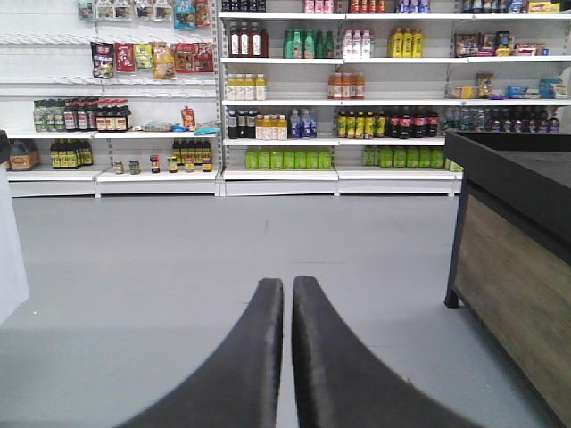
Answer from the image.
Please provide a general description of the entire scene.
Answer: The photo shows an interior resembling a small shop, with shelves of colourful bottles and packets along the far wall. A pale grey floor lies in front of the shelves, and a counter with a dark top and a wood-toned side stands on the right. A dark, narrow shape extends upward from the bottom of the view.
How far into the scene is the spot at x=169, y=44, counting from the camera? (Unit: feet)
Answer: 11.2 ft
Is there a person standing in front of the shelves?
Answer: No, there is nobody in front of the shelves.
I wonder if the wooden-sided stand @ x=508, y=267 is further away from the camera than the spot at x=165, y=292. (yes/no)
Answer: no
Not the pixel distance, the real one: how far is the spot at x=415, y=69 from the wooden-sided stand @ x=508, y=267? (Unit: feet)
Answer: 8.0 ft
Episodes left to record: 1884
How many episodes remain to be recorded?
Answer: There are 1884 episodes left to record.
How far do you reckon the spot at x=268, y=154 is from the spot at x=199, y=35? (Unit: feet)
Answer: 3.5 ft
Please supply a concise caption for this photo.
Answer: Shop interior with stocked shelves
